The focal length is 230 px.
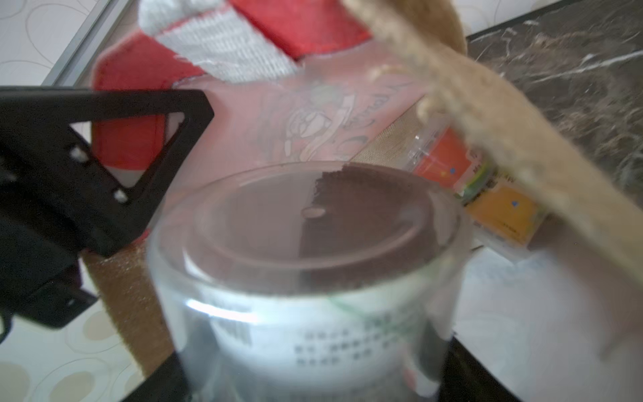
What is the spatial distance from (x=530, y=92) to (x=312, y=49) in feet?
1.163

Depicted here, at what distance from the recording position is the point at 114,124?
0.104 metres

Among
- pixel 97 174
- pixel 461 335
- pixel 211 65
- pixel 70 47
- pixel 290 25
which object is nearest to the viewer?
pixel 290 25

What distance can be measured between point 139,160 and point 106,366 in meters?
0.594

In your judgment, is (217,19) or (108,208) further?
(108,208)

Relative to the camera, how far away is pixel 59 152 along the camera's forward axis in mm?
84

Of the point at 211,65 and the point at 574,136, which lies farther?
the point at 574,136

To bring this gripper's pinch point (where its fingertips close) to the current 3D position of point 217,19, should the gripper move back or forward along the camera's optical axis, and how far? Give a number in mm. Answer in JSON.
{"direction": "back", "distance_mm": 38}

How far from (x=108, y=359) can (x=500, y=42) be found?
0.884m

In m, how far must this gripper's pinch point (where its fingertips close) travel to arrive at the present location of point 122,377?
0.648

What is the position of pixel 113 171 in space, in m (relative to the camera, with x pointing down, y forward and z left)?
(-0.013, 0.109, 0.101)

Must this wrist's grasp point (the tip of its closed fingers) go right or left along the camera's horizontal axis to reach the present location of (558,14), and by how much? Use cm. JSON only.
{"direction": "right", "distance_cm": 30.9}

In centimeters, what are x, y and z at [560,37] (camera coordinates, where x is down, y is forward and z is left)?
(-18.8, 27.8, -29.9)

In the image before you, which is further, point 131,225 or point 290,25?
point 131,225

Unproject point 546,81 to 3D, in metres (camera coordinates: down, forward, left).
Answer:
(-0.133, 0.271, -0.274)

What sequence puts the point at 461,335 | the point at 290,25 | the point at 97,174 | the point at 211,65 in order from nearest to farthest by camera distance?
the point at 290,25
the point at 211,65
the point at 97,174
the point at 461,335

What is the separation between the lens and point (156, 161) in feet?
0.380

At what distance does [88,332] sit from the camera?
0.440m

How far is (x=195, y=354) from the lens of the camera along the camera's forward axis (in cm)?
7.7

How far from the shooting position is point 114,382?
47.1cm

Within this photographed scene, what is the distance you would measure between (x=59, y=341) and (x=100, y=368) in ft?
0.305

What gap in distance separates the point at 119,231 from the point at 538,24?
1.621 feet

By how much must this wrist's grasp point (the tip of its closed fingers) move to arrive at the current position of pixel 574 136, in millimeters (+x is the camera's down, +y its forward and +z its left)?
(-113, 140, -266)

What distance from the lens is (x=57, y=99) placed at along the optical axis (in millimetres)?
81

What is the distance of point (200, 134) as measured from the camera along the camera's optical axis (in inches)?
5.05

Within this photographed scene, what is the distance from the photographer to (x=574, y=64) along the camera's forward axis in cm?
25.8

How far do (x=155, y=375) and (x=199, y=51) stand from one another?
91 millimetres
